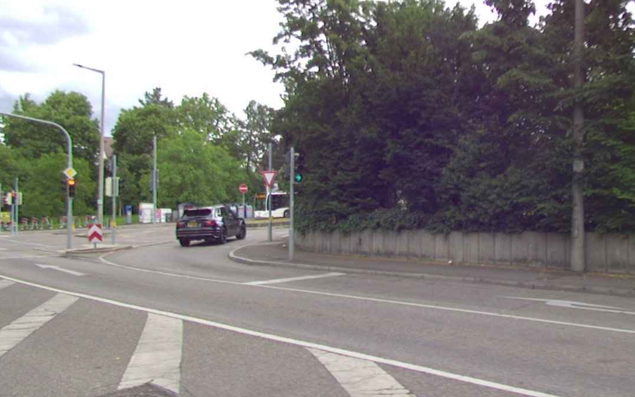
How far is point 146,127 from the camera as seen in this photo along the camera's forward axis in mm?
82076

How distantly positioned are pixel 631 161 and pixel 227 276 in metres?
9.69

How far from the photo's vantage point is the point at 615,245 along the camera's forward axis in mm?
12334

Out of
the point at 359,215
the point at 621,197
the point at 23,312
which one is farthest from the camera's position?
the point at 359,215

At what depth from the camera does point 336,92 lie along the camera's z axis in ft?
62.6

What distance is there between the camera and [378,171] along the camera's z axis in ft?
61.8

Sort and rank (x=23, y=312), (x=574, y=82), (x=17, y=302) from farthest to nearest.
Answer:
(x=574, y=82) → (x=17, y=302) → (x=23, y=312)

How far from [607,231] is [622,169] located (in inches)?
61.4

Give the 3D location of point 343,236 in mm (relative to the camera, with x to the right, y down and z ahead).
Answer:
(878, 1180, 18898)

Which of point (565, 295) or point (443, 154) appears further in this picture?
point (443, 154)

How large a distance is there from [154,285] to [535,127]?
10.7m

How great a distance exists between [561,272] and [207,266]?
10129 millimetres

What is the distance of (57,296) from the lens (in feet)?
37.4

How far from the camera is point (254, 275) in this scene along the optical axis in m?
14.7

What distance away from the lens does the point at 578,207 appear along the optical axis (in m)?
12.6

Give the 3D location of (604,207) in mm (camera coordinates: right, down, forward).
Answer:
(6579, 189, 12701)

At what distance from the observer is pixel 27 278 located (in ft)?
48.8

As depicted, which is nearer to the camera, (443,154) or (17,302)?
(17,302)

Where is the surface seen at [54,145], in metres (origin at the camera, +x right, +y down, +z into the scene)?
(-30.40, -6.04, 73.75)

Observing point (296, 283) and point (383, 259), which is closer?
point (296, 283)

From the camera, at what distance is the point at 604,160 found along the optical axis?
12.1 meters

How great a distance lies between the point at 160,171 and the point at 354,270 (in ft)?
179

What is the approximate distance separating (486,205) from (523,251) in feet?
4.68
